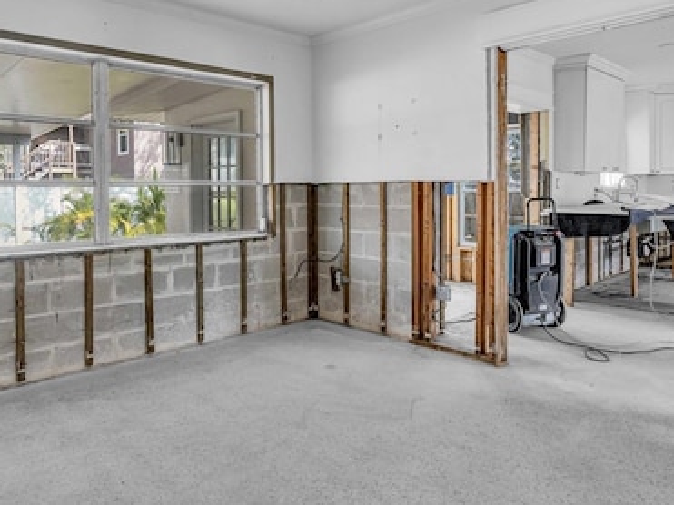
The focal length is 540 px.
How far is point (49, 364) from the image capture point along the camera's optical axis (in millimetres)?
3721

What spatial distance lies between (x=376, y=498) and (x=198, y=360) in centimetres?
218

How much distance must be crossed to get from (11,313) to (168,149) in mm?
3676

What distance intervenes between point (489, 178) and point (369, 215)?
1249 millimetres

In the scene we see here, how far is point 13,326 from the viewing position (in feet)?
11.6

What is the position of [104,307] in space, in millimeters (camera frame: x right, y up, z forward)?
(-1690, -390, 3947)

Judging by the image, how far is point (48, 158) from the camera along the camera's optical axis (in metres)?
3.81

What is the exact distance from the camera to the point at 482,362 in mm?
4122

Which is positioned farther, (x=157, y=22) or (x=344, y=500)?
(x=157, y=22)

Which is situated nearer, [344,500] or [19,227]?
[344,500]

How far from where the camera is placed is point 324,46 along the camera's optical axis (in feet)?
16.6

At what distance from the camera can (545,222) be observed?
20.2 feet

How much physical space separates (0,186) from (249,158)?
97.7 inches

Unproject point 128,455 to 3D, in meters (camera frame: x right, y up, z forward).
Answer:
(-1.01, -0.96, 2.70)

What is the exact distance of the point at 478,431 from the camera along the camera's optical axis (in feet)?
9.72

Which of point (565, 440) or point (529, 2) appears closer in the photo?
point (565, 440)

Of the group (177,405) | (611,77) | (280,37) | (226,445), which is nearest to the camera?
(226,445)

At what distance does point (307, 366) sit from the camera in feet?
13.2

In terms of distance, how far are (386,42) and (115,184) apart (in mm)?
2508

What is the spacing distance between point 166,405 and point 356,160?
8.69 ft

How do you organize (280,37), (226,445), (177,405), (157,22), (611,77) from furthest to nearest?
(611,77) > (280,37) > (157,22) > (177,405) > (226,445)

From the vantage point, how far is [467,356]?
4.22m

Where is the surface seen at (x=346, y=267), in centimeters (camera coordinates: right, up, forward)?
(8, -13, 512)
